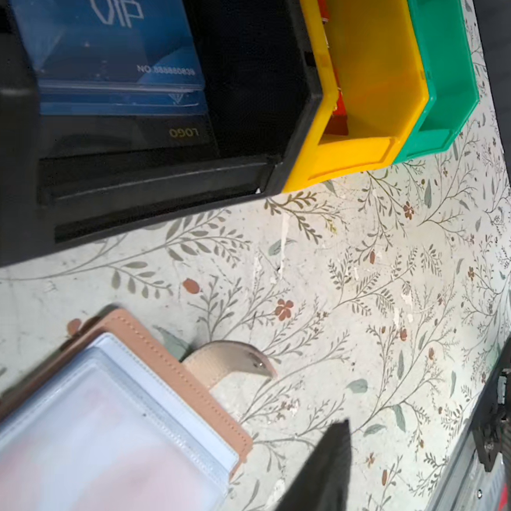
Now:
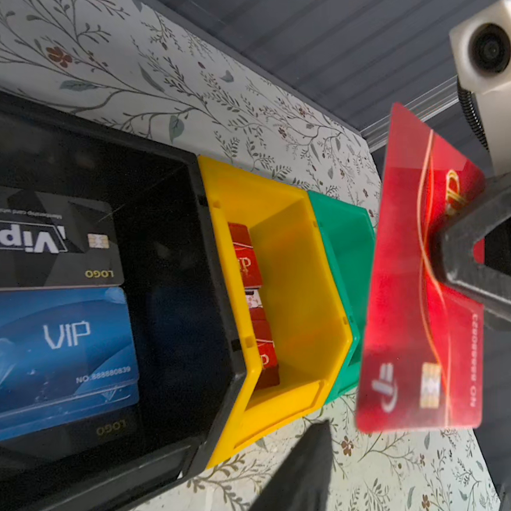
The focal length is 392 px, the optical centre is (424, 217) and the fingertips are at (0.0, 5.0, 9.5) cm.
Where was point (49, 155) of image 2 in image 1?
out of view
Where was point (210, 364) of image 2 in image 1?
[280, 83]
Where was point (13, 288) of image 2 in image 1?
out of view
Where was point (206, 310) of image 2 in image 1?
[270, 20]
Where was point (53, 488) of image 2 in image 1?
[132, 167]
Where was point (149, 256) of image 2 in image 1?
out of view
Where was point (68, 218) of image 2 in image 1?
out of view
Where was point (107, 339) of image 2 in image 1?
[163, 30]
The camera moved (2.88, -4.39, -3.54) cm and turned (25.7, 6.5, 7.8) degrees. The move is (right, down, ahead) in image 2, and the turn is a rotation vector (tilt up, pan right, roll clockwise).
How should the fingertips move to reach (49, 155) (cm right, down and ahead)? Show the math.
Same point in image 1: out of view, so can't triangulate
Depth: about 20.4 cm
Right of the camera: about -19.6 cm
Down from the camera: about -3.0 cm
From the fingertips = (right, down, depth) - fingertips = (-19.6, -3.0, 20.4) - (0.0, 5.0, 9.5) = (-19.6, -8.0, 10.9) cm
Between the fingers? no
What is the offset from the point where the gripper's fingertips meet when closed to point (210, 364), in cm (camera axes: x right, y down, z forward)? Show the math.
Same point in image 1: (280, 83)
Lens distortion: small, but non-square pixels can throw off triangulation
Depth: about 22.5 cm
Right of the camera: about -12.3 cm
Down from the camera: about 7.9 cm
From the fingertips = (right, down, depth) - fingertips = (-12.3, 7.9, 22.5) - (0.0, 5.0, 9.5) = (-12.3, 2.9, 13.0) cm
Between the fingers? no
